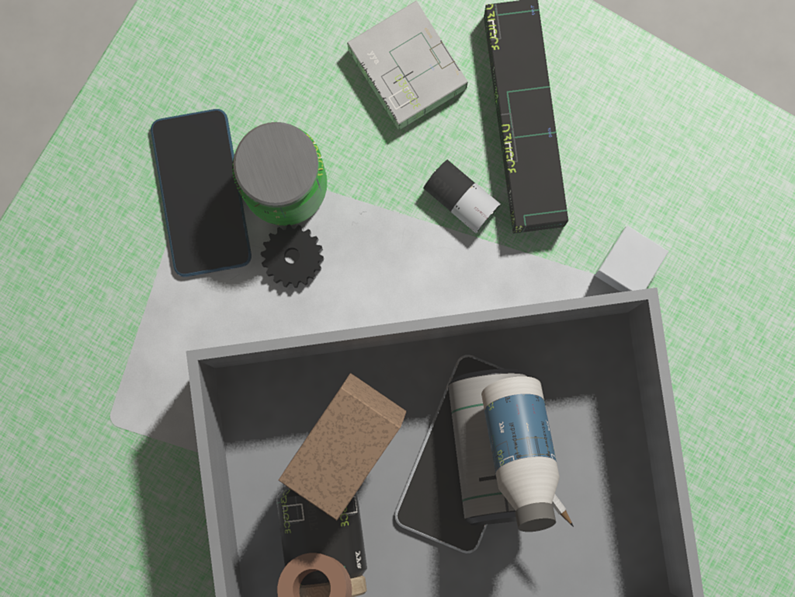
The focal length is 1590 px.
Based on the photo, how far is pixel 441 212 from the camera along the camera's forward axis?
1397 millimetres

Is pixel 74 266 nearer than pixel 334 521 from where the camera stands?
No

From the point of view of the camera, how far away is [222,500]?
1304 millimetres

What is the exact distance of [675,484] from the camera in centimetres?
125.9

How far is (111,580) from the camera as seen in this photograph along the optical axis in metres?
1.37

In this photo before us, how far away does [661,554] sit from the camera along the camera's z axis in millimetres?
1363

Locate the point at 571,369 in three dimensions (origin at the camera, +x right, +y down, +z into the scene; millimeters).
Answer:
(151, 62, 1379)

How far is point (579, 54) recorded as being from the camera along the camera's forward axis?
1.41 m

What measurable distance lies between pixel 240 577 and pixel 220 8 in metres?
0.50

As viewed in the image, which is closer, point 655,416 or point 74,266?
point 655,416

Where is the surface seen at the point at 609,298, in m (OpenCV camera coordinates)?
(0.170, 0.000, 1.268)

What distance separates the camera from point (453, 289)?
1.39m

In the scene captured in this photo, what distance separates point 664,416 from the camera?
126.7 centimetres

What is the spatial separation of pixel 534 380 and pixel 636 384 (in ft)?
0.49

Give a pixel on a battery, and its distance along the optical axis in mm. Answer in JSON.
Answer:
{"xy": [461, 196], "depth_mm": 1365}

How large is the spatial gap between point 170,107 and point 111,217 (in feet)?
0.36

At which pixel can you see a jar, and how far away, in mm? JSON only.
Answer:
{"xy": [323, 539], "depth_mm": 1298}

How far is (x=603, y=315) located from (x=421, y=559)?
0.862ft
